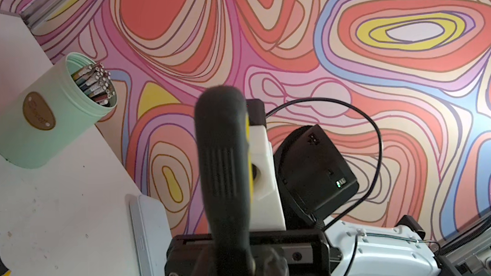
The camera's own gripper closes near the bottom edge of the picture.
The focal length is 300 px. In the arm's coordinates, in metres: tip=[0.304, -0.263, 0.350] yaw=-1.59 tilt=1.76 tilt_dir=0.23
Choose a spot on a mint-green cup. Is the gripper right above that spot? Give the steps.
Mint-green cup: at (44, 119)
Spot straight below the gripper: (235, 265)
Error right in the picture ≈ -0.136 m
Error up in the picture ≈ 0.344 m
Picture right, in the arm's axes = (cos(yaw), sin(yaw)) = (cos(-1.59), sin(-1.59)) = (-0.019, -1.000)
Picture up, in the arm's axes = (-sin(yaw), cos(yaw)) = (1.000, -0.019)
Move = error right * picture right + error up * picture up = -0.136 * (-0.019, -1.000) + 0.344 * (1.000, -0.019) = (0.347, 0.129) m
New position = tip + move = (0.304, -0.263) + (0.347, 0.129) = (0.651, -0.134) m
Length of the move = sqrt(0.347^2 + 0.129^2) = 0.370 m
Lined up (within 0.02 m)? 0.370 >= 0.02, so no
